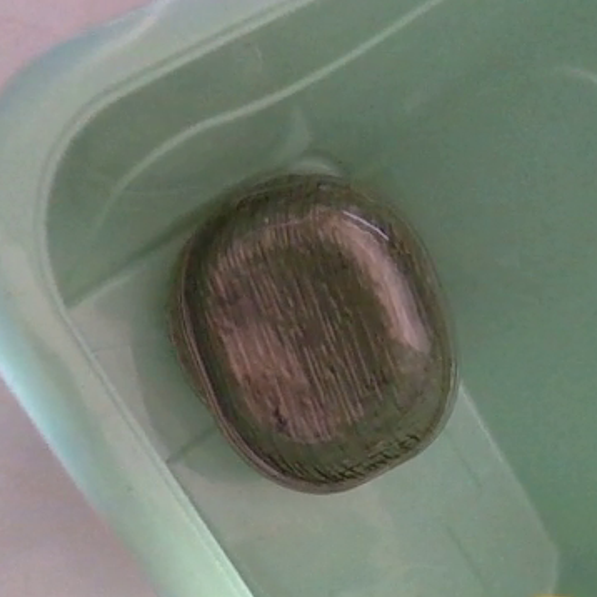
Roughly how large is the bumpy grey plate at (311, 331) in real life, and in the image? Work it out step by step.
Physical span ≈ 14.5 cm
Edge pixels: (241, 191), (389, 467)
Span in the image = √((389 − 241)² + (467 − 191)²) = 313 px
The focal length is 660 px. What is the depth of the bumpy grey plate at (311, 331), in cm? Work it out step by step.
Distance from the camera = focal length × physical span ÷ span in the image = 660 × 14.5 ÷ 313 = 30.6 cm
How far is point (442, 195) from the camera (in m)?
0.326
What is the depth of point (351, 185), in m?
0.318
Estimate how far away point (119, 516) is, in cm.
11.3
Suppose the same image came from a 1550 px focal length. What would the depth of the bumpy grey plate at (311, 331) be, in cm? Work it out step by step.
Distance from the camera = focal length × physical span ÷ span in the image = 1550 × 14.5 ÷ 313 = 71.8 cm
